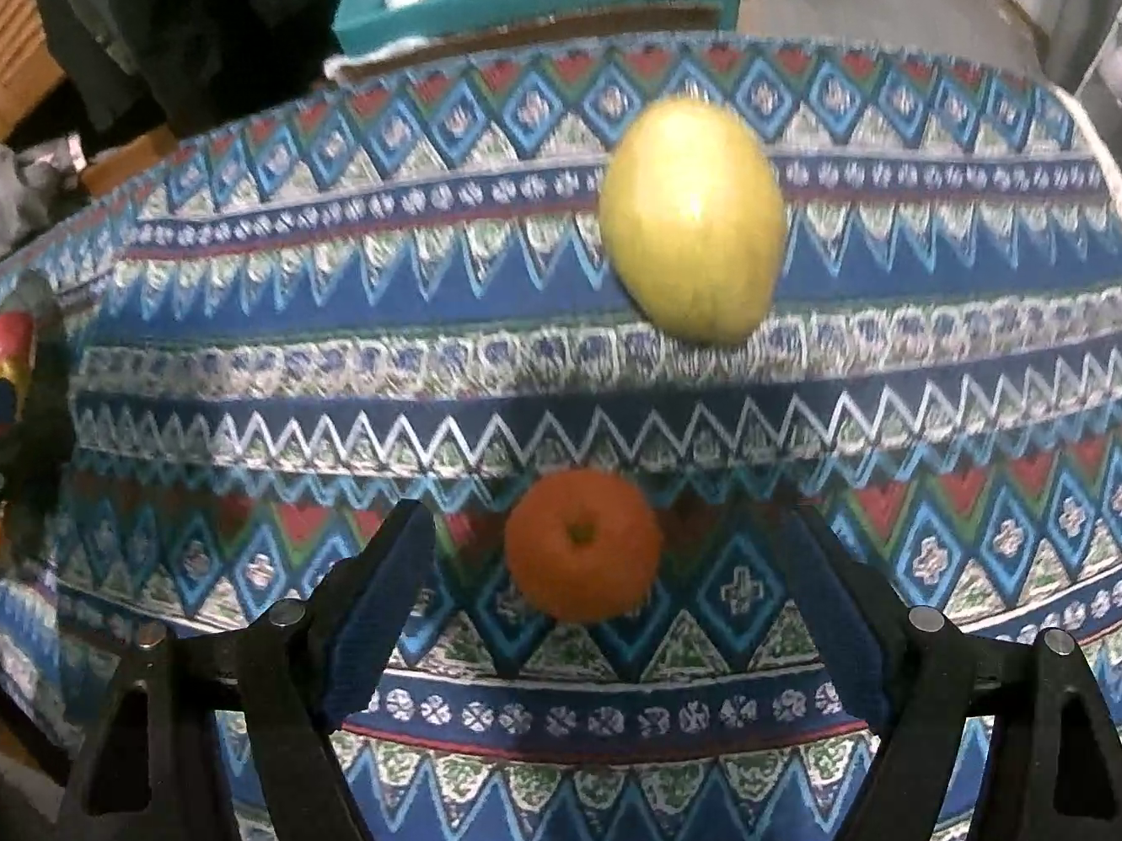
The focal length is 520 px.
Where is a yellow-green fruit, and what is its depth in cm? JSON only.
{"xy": [692, 204], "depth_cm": 14.3}
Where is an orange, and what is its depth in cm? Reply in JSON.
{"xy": [584, 535], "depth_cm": 13.0}
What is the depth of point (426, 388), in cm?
19.0
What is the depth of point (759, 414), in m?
0.178
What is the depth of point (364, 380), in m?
0.192
